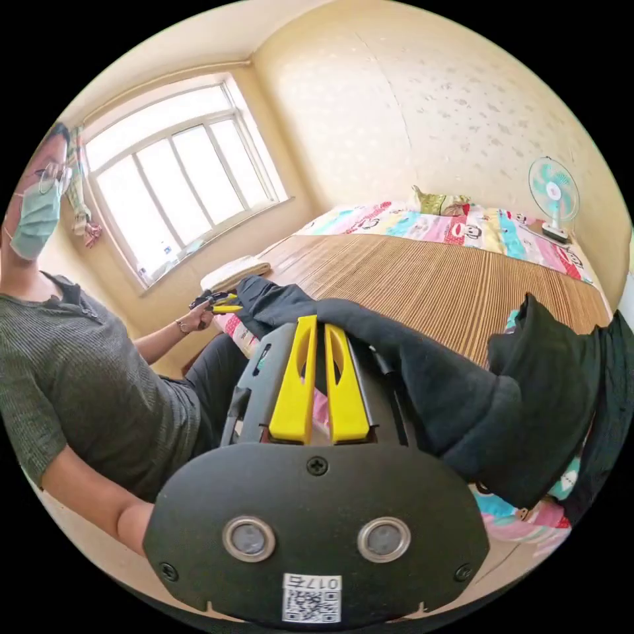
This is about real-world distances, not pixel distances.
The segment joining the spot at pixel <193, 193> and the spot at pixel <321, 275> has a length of 86.3 inches.
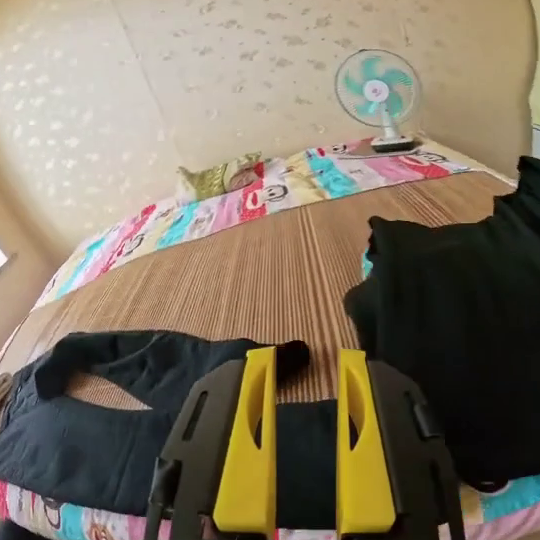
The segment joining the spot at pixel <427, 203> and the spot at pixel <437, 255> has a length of 25.4 inches.
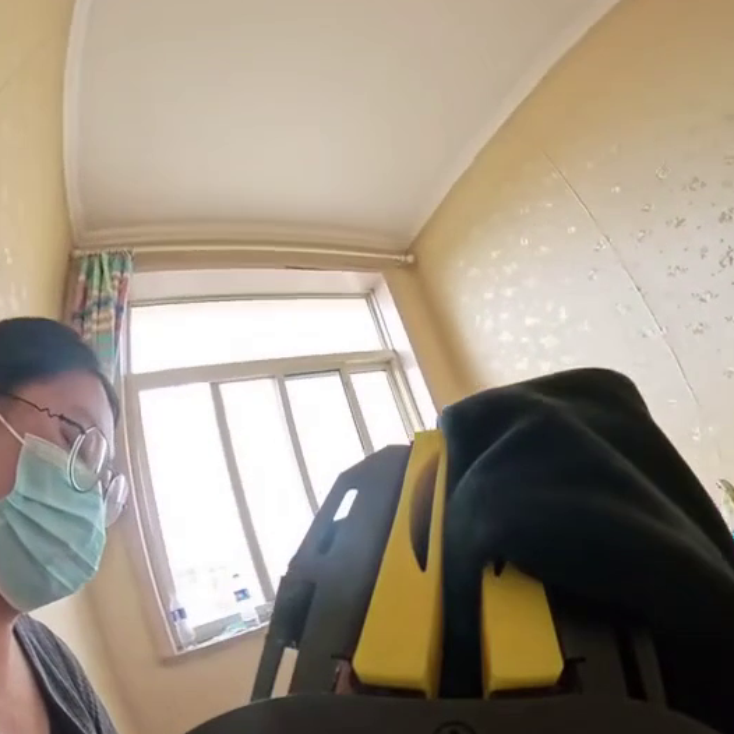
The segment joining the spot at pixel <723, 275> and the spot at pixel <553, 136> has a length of 62.0 inches.
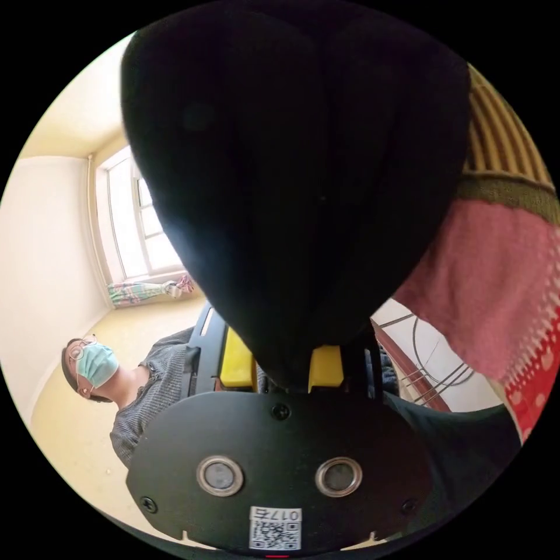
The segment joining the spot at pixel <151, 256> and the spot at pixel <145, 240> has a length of 12.3 inches.
